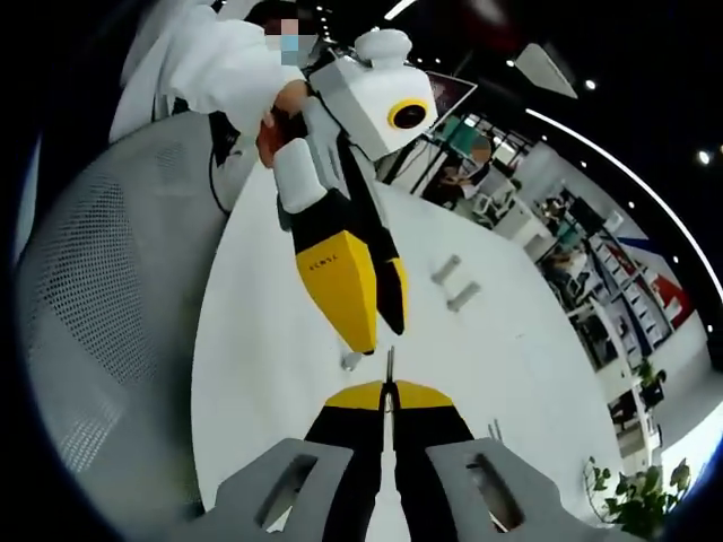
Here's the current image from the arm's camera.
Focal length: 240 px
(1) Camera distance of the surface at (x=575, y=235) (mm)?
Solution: 2909 millimetres
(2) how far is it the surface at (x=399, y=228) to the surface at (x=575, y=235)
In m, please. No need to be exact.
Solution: 4.07 metres
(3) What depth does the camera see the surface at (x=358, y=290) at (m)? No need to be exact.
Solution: 0.10 metres
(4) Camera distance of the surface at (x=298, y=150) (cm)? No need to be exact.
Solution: 10 centimetres
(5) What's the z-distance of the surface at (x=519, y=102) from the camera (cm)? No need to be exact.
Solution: 126 centimetres
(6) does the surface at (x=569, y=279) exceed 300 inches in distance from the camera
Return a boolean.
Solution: false
